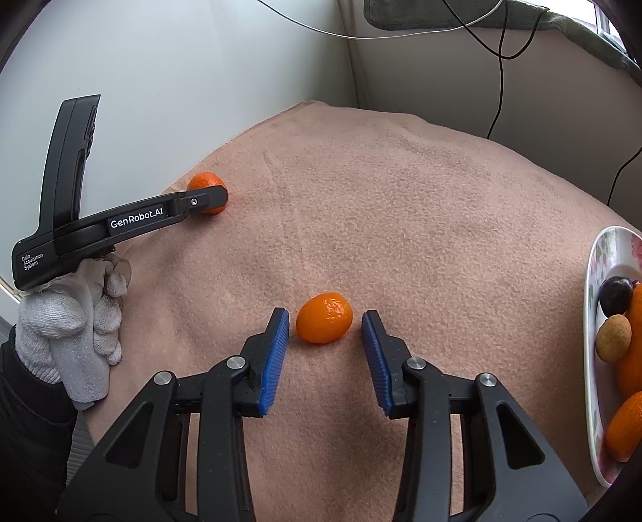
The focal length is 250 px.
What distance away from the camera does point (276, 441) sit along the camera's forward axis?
9.0 centimetres

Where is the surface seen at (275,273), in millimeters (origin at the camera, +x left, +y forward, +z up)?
(29, 152, -12)

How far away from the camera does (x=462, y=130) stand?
31.6 cm

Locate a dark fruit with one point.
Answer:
[616,295]

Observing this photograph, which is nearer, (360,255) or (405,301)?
(405,301)

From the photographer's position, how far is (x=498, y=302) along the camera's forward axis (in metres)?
0.109

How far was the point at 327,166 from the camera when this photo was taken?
0.688 feet

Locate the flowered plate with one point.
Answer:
(592,305)

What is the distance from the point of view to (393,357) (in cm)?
8.0

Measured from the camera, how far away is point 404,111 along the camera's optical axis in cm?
37.2

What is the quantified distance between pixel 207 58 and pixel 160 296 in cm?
25.8

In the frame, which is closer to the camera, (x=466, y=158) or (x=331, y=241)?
(x=331, y=241)

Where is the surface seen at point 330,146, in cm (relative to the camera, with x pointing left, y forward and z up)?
(-0.8, 23.2, 10.7)

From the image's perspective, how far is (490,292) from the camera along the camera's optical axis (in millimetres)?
113

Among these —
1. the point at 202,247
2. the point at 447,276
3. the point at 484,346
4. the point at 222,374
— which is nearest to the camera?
the point at 222,374

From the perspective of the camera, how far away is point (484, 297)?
0.113m

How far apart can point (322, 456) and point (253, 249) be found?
5.30 inches

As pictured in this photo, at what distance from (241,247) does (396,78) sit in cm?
38.2

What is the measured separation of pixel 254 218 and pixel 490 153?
0.736 feet
